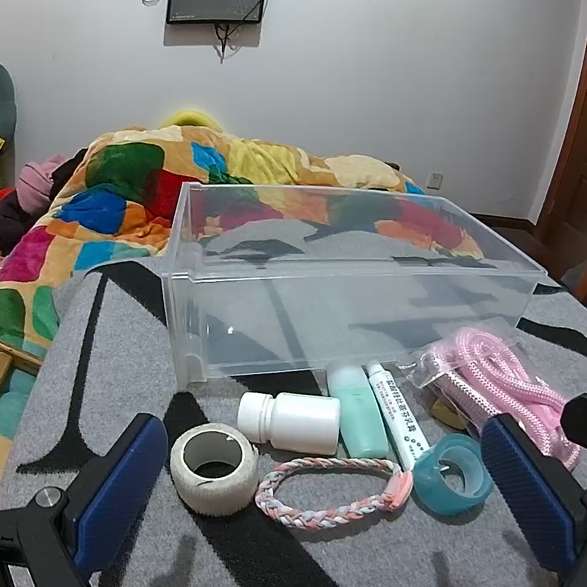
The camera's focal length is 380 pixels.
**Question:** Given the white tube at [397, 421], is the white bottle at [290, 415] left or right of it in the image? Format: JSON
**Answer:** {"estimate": "left"}

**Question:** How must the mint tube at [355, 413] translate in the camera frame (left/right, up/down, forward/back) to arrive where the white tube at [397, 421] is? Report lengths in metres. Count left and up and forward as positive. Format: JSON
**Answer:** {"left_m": -0.023, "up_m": -0.005, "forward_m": -0.001}

